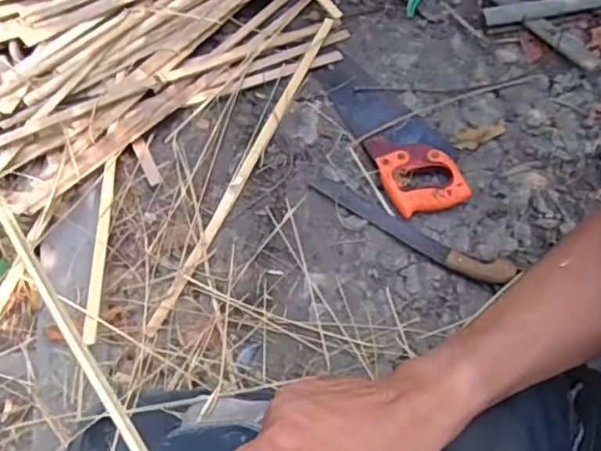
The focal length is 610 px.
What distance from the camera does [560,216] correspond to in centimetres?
89.2

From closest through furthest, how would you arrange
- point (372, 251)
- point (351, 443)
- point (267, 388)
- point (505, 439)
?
point (351, 443) < point (505, 439) < point (267, 388) < point (372, 251)

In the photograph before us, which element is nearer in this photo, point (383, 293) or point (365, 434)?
point (365, 434)

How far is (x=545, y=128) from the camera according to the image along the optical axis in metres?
0.97

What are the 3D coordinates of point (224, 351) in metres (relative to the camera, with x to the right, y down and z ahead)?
(-0.103, 0.171, 0.837)

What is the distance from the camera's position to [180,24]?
1.04 metres

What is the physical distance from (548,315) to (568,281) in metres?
0.03

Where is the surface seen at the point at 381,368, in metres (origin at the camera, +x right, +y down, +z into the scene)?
(0.107, 0.189, 0.812)

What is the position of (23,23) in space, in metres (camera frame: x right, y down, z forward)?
(-0.464, -0.337, 1.027)

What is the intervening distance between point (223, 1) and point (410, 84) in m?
0.36

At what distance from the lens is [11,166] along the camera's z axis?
928 mm

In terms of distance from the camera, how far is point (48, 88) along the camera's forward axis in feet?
3.16

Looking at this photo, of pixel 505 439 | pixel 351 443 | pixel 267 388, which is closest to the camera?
pixel 351 443

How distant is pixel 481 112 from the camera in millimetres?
985

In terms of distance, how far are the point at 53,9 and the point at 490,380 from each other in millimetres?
965

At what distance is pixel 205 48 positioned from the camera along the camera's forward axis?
1.05m

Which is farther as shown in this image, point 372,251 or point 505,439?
point 372,251

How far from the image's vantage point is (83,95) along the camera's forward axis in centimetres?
100.6

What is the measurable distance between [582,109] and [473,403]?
30.67 inches

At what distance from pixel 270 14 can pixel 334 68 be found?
164 millimetres

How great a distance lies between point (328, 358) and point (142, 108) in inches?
19.17

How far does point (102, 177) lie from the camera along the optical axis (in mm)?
926

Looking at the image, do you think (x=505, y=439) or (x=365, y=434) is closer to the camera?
(x=365, y=434)
